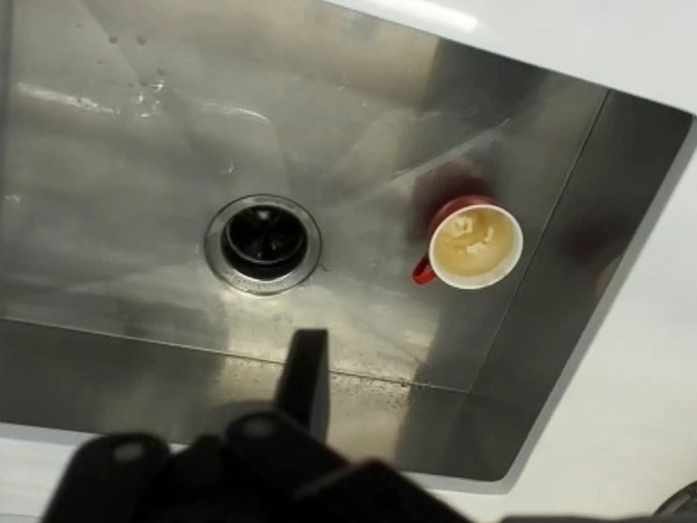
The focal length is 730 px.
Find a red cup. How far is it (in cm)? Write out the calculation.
Position in the image: (476, 244)
Opposite edges: (429, 232), (518, 259)
Apparent size = sqrt((518 - 429)^2 + (259 - 232)^2) = 93 px
True size: about 9.4 cm
Depth = focal length * true size / apparent size = 730 * 9.4 / 93 = 73.8 cm
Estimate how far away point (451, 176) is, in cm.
72.9
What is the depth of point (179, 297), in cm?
75.7
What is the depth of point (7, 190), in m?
0.671
